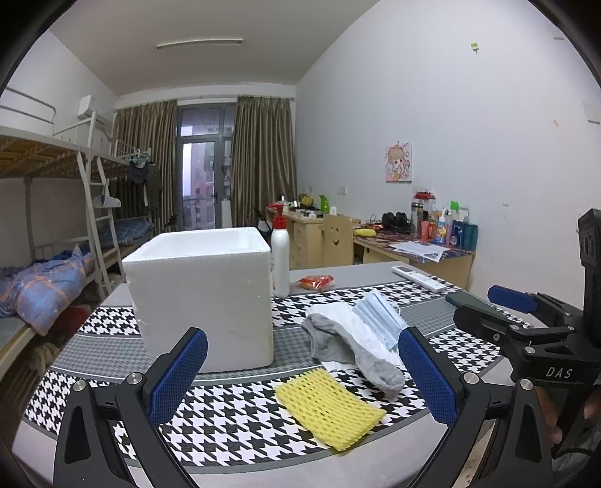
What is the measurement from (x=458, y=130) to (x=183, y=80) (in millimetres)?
4004

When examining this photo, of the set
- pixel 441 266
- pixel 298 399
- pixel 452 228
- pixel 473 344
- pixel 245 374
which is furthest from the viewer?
pixel 452 228

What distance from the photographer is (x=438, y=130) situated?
1.111 m

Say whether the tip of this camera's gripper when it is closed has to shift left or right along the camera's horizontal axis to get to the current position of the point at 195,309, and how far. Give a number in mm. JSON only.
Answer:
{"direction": "left", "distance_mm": 120}

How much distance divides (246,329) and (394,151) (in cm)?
176.4

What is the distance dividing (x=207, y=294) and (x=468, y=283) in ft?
4.474

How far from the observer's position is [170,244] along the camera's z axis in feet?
1.070

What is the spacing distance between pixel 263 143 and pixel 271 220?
140.6 cm

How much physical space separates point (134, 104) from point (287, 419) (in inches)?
183.58

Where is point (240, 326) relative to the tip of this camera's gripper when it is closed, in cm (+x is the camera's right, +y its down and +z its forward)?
(-7.3, 4.2, 12.8)

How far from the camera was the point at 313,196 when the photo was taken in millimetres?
3171

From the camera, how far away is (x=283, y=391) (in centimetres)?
23.9

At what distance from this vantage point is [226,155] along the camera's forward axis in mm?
3518

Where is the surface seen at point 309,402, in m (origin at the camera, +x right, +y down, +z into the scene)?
(0.008, 0.156, 0.223)

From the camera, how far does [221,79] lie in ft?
9.272

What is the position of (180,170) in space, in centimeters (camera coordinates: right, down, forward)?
(-205.3, -152.6, 330.6)

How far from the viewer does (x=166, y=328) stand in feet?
0.753

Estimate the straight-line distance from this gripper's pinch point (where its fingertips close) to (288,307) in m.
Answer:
0.331

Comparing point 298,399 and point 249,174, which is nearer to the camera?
point 298,399

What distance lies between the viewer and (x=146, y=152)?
8.690 ft

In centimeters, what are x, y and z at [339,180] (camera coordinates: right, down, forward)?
(40.6, -90.3, 245.1)

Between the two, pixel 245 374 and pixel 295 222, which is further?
pixel 295 222

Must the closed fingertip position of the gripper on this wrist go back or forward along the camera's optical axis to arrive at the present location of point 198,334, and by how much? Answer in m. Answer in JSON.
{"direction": "back", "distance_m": 0.036}

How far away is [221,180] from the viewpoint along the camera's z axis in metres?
3.614

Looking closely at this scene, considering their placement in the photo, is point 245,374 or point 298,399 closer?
point 298,399

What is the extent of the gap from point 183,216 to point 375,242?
3491mm

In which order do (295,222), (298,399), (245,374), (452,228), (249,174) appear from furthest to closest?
(249,174)
(295,222)
(452,228)
(245,374)
(298,399)
